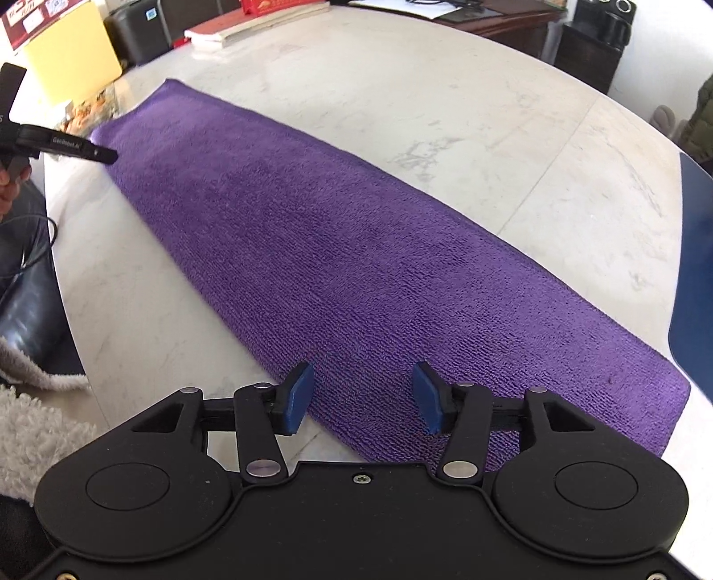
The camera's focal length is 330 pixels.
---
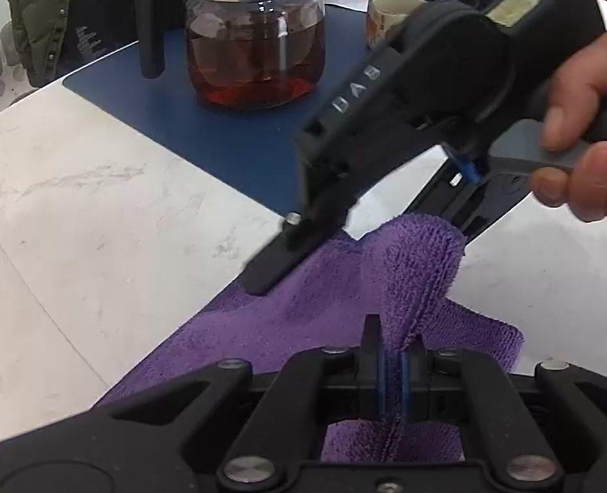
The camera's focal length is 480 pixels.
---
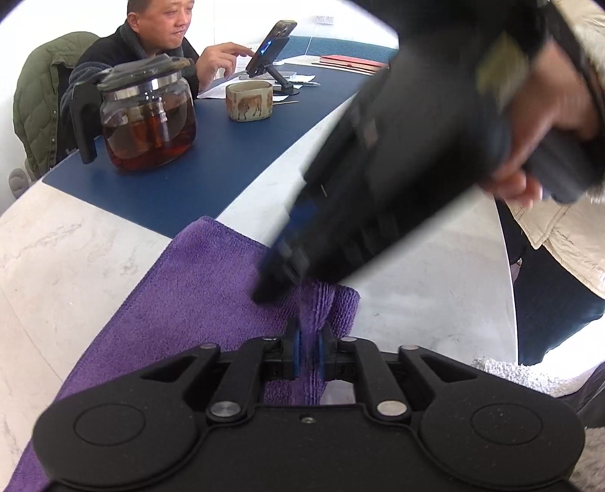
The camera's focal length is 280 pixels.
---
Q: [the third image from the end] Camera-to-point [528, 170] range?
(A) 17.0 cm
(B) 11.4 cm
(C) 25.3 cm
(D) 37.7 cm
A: (C)
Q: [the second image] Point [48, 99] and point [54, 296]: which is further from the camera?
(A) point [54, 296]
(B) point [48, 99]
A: (B)
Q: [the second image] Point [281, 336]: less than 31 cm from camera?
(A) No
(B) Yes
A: (B)
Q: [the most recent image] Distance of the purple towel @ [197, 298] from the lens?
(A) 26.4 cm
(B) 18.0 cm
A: (B)
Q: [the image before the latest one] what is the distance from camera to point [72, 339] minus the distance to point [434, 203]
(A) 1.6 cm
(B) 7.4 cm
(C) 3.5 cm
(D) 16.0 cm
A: (C)
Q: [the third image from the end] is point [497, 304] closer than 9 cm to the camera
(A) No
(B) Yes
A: (A)
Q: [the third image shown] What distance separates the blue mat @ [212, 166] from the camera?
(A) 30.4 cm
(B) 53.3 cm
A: (A)
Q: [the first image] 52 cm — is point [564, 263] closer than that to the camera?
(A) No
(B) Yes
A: (B)
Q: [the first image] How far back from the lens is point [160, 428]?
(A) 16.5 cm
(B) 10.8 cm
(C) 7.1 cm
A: (C)
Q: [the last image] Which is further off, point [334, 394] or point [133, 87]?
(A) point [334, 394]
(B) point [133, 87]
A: (B)
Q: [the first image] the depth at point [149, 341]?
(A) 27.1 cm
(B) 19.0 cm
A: (B)
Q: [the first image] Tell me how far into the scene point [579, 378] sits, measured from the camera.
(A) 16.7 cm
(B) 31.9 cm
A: (A)
